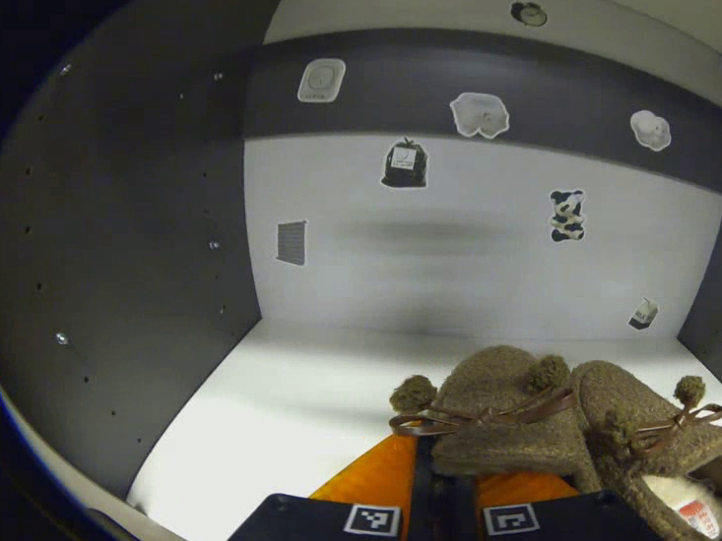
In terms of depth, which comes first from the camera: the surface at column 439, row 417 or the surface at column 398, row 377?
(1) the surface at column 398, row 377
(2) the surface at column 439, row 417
2

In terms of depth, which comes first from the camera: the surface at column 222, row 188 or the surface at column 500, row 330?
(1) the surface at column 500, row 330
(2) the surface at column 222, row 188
2

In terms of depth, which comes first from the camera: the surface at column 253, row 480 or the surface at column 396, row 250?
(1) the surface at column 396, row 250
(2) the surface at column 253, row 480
2

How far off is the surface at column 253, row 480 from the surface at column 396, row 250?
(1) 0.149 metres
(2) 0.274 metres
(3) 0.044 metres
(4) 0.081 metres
2

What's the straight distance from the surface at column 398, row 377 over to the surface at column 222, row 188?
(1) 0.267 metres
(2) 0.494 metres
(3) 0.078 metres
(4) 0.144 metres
1

